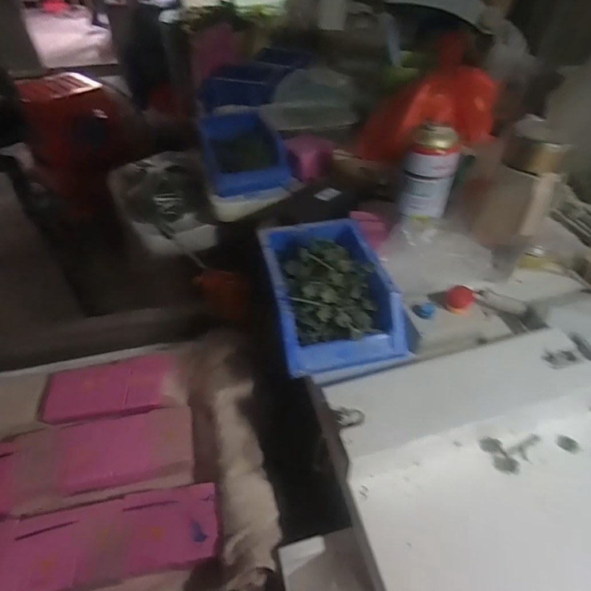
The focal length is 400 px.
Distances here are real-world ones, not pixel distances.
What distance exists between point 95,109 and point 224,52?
62.7 centimetres

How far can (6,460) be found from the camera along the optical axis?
44.6 cm

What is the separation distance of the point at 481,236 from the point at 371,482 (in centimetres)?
35.5

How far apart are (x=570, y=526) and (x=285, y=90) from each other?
0.828 m

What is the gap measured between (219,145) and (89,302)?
0.697 meters

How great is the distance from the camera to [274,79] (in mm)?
818

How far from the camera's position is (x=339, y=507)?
0.370m

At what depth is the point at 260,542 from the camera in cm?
36.2

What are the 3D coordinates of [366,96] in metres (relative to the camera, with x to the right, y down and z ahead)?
(0.145, -0.404, 0.818)

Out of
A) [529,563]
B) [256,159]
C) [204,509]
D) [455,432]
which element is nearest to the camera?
[455,432]

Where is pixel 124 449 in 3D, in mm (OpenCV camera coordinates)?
(-195, 175, 459)

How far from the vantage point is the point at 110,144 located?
1482 millimetres

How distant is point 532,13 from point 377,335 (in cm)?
109.2

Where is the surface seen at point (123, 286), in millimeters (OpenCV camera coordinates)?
(-479, -25, 1125)

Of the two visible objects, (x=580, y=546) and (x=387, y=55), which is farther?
(x=387, y=55)

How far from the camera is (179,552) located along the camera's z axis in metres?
0.380

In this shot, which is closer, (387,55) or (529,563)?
(529,563)

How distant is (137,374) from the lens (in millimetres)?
533

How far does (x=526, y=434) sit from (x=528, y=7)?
44.54 inches

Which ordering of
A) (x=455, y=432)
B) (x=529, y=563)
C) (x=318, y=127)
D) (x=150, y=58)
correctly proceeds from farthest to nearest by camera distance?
(x=150, y=58)
(x=318, y=127)
(x=529, y=563)
(x=455, y=432)

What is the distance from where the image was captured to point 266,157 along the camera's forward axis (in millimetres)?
638

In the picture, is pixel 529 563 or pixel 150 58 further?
pixel 150 58

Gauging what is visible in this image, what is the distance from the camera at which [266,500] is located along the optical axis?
1.339ft
